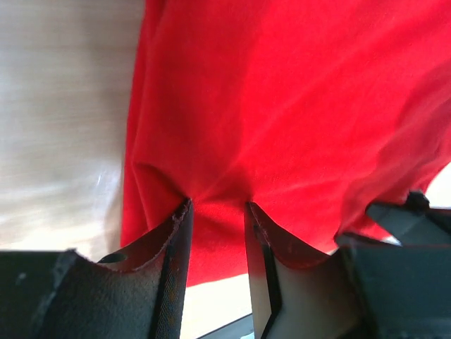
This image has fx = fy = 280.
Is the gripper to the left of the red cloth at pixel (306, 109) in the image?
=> yes
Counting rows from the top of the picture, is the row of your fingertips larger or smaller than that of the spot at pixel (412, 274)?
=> smaller
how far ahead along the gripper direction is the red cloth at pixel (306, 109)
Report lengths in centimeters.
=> 3.2 cm
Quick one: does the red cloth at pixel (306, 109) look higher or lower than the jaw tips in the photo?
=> higher
